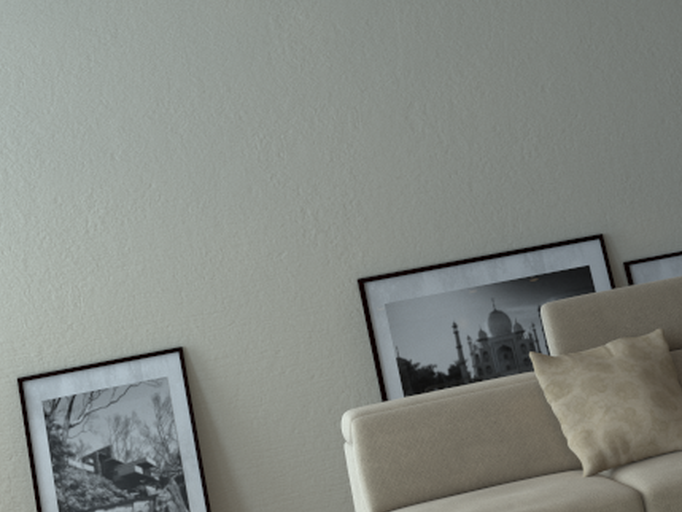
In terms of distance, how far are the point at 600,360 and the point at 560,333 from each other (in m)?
0.21

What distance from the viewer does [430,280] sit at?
6447 millimetres

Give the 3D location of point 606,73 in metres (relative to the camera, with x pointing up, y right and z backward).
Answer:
(0.87, 1.27, -6.62)

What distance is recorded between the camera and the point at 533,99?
21.5 ft

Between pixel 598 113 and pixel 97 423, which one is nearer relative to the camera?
pixel 97 423

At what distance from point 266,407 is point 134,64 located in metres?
1.63

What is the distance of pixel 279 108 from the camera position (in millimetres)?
6404

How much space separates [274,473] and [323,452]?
9.2 inches

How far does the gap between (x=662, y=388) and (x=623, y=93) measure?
2.24 meters

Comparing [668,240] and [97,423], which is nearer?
[97,423]

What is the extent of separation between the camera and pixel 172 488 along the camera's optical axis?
20.3 ft

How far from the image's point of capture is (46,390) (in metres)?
6.21

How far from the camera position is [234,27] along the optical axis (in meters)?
6.39

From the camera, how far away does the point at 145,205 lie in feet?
20.7

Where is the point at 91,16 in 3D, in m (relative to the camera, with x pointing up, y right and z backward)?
(1.06, -1.10, -6.31)

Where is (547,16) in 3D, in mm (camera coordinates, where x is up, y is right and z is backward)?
(1135, 979, -6590)

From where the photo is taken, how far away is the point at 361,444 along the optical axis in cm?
480

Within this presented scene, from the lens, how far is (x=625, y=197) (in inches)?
260

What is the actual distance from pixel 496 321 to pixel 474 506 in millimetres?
2054

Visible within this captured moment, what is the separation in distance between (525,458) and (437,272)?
1792 mm
